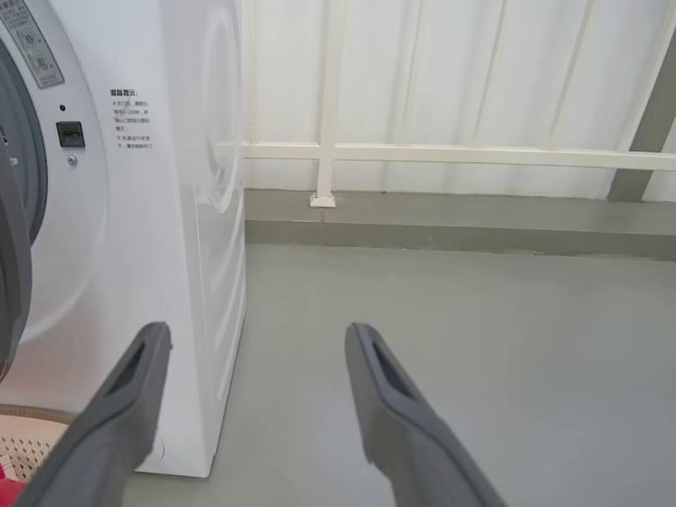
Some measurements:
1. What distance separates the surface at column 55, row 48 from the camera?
0.34 meters
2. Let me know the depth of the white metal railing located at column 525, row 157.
1.39 meters
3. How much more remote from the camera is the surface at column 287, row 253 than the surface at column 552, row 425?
0.48 meters
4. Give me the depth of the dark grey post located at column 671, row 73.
1.41 meters
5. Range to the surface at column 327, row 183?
1.34 meters
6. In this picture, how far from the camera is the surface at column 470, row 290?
1.14 meters
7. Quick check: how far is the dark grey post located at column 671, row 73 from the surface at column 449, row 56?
0.59 meters
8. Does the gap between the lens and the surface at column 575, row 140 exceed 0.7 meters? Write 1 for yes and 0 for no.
1
